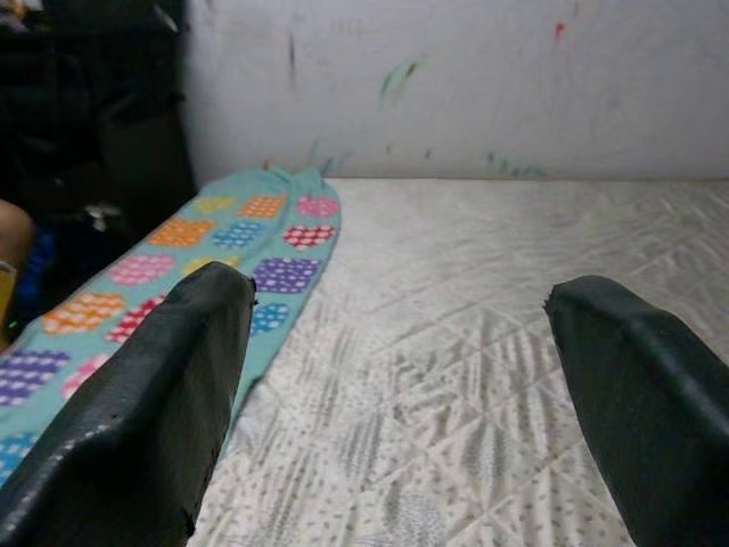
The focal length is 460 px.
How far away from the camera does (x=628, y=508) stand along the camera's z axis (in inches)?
3.03

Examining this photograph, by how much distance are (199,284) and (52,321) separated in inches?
36.11

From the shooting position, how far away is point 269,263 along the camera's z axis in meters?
0.97

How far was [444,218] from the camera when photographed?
113.4 centimetres

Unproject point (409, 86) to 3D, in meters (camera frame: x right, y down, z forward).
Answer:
(0.127, -0.515, 1.305)

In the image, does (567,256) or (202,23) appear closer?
(567,256)

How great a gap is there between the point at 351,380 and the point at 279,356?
12.7cm

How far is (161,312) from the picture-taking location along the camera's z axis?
0.244 feet

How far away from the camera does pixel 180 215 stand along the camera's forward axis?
1.20 meters

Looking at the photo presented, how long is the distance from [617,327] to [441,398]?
56.9 cm

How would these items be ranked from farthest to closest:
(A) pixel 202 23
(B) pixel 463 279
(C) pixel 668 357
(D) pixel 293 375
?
(A) pixel 202 23
(B) pixel 463 279
(D) pixel 293 375
(C) pixel 668 357

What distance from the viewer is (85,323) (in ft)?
2.71

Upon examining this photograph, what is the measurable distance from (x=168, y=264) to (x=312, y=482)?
0.64 metres

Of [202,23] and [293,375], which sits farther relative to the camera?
[202,23]

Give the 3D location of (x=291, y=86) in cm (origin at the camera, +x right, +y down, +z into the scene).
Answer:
(-21.5, -53.8, 136.3)

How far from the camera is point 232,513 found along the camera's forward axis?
1.634 ft

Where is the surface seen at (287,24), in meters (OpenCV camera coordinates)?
(-0.212, -0.679, 1.287)

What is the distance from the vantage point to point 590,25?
1162 mm

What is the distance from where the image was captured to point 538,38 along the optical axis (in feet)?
3.92

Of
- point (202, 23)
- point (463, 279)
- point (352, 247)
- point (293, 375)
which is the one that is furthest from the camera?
point (202, 23)

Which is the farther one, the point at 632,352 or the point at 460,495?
the point at 460,495

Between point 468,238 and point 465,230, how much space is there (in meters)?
0.04

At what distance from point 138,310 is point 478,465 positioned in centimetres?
64.9
